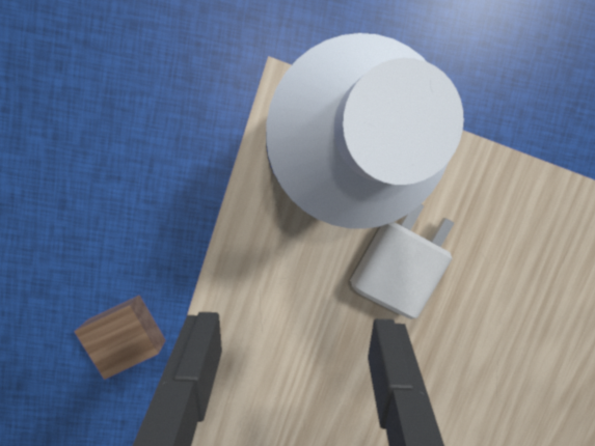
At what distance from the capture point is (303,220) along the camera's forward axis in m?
0.232

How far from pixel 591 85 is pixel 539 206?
81 mm

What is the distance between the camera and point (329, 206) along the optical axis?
12.7cm

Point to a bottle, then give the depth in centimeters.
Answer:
(372, 130), 9.1 centimeters

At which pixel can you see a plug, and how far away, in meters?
(403, 266), 0.219 meters

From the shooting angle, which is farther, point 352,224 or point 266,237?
point 266,237

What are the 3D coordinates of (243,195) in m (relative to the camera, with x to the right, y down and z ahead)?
(-0.032, -0.016, 0.226)

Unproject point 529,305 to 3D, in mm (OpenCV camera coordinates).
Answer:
(155, 55, 253)

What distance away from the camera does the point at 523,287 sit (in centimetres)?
25.1

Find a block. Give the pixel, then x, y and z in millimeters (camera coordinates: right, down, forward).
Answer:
(120,337), at (-101, 65, 218)

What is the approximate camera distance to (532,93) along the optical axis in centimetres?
23.2

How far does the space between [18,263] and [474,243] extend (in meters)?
0.277

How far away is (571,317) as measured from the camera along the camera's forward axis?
257 millimetres

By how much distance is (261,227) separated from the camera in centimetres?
23.0

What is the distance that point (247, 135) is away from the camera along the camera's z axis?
0.221 meters

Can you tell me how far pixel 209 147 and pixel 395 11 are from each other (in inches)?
5.24

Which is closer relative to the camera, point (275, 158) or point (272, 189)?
point (275, 158)

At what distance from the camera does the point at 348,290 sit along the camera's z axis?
24.1 cm

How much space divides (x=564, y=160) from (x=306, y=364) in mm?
211
